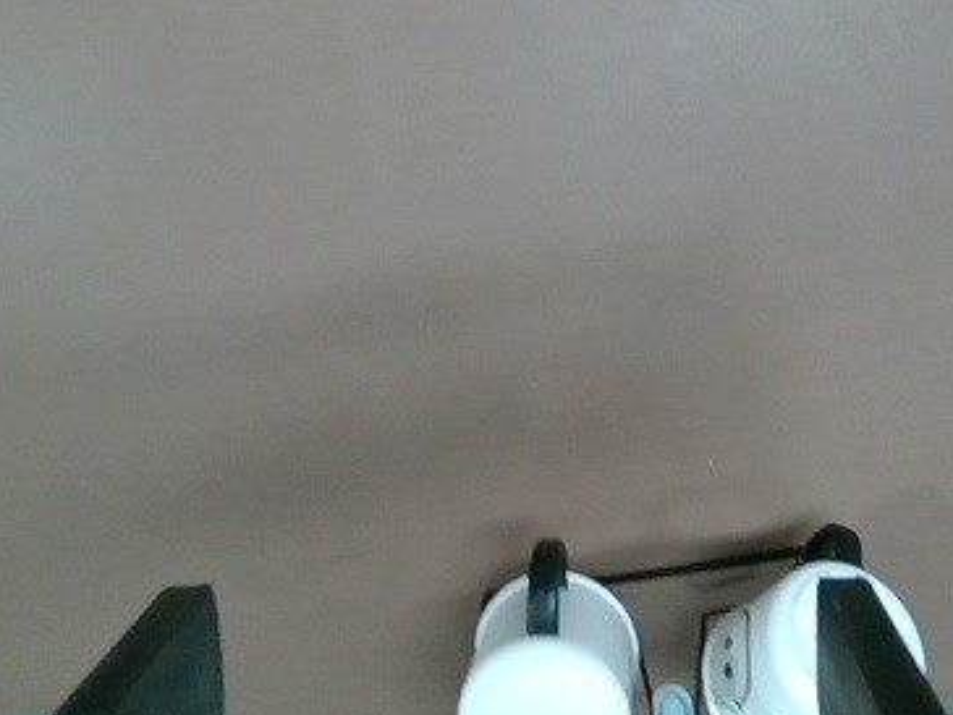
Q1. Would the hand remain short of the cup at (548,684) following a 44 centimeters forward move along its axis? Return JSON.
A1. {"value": false}

